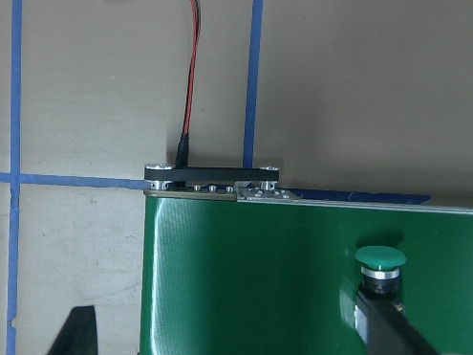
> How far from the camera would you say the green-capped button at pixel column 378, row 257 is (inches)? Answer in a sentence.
It's roughly 14 inches from the lens.
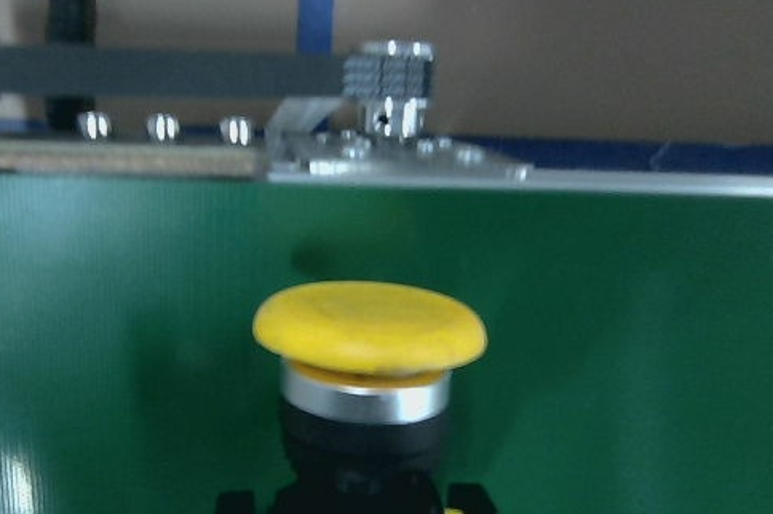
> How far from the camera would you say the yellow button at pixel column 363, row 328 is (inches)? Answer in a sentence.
It's roughly 5 inches from the lens.
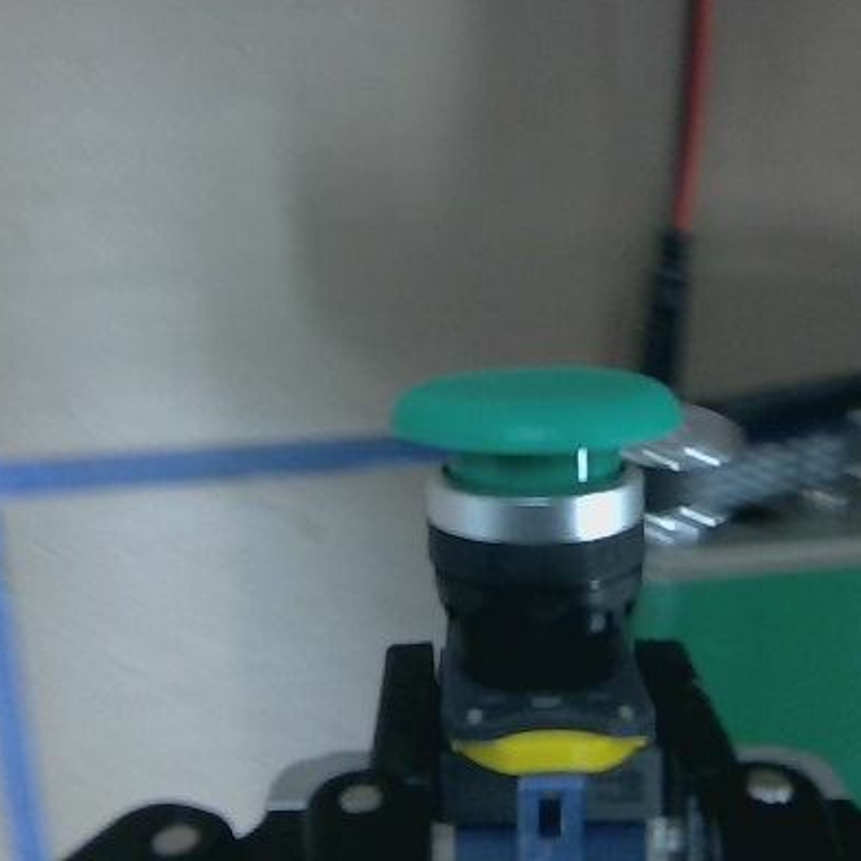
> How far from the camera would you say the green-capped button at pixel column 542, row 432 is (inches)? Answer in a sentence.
It's roughly 5 inches from the lens.
